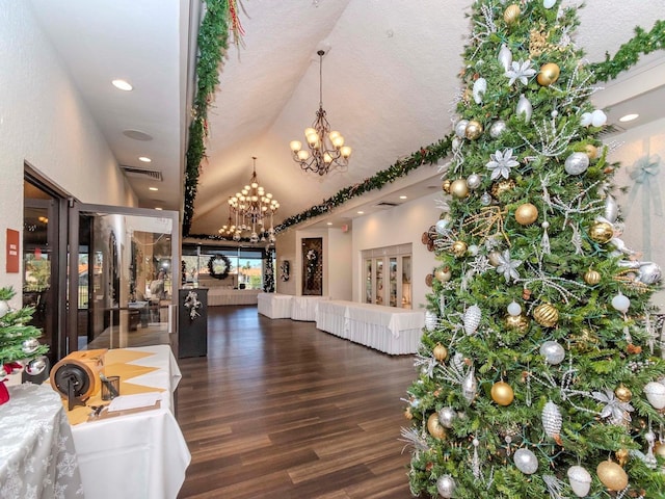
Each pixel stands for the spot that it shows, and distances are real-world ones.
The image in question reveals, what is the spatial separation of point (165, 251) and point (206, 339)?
8.03 ft

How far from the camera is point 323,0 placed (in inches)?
140

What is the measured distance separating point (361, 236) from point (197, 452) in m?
6.94

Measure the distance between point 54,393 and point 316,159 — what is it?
4.48 metres

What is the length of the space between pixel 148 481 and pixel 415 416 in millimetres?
1383

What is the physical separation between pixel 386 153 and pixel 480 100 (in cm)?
440

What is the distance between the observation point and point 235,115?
201 inches

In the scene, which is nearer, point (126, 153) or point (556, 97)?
point (556, 97)

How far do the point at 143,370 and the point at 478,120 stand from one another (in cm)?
250

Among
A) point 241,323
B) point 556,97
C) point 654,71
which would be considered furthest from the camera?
point 241,323

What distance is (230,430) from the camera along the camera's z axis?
115 inches

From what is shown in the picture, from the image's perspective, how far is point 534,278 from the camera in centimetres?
138

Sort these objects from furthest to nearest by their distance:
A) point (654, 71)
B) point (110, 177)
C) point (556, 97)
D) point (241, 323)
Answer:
1. point (241, 323)
2. point (110, 177)
3. point (654, 71)
4. point (556, 97)

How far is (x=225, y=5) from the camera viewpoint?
7.51ft

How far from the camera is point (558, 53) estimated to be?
1.47 meters

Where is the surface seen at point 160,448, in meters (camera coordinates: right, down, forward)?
(-0.77, 0.89, 1.41)

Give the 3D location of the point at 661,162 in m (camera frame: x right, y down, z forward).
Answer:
(3.53, -0.93, 3.39)

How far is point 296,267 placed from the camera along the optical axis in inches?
449

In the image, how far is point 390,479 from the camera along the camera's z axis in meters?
2.24

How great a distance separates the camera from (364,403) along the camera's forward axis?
3498 mm

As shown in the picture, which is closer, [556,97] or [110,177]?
[556,97]

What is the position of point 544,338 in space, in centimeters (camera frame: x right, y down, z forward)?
(92, 38, 137)

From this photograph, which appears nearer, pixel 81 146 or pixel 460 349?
pixel 460 349
